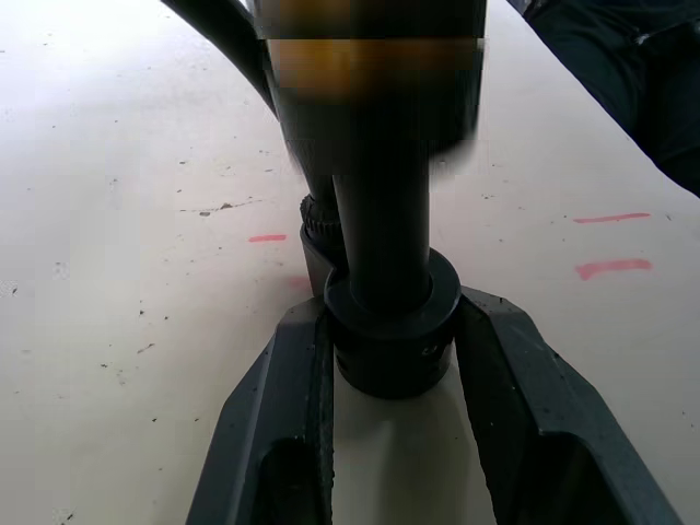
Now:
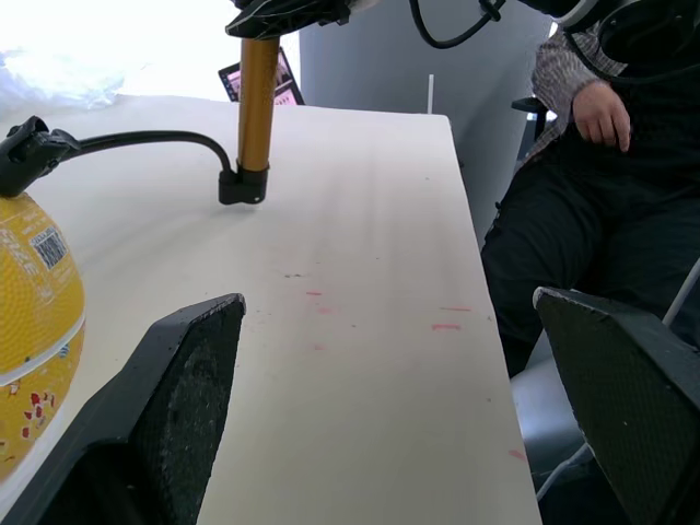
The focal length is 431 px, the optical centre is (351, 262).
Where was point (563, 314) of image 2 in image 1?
on the gripper
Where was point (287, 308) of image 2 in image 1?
[202, 246]
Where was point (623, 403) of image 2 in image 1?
on the gripper
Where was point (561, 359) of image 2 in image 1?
on the gripper
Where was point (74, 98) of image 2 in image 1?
out of view
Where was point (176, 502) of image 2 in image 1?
on the gripper
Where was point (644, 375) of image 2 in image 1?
on the gripper
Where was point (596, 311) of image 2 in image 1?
on the gripper
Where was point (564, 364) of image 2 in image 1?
on the gripper
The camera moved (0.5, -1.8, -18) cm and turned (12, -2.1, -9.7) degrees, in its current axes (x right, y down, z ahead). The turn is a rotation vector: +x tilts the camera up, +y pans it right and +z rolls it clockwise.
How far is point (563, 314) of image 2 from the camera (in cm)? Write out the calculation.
In image 1: it moves with the camera, so can't triangulate
Depth ≈ 9.1 cm
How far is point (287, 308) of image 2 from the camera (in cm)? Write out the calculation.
In image 1: (202, 246)
Lens distortion: small
With the camera's turn undone = (202, 246) rotated by (-12, 2.1, 9.7) degrees = (215, 313)
Parallax in x = 215 - 287 = -72 px
Pixels from centre = 215 - 351 = -136 px
Depth = (focal length · move right - pixels from centre · move ahead) / parallax = (431 · 0.5 - (-136) · (-18)) / (-72) = (215.5 - 2448) / (-72) = -2232.5 / (-72) = 31.0 cm
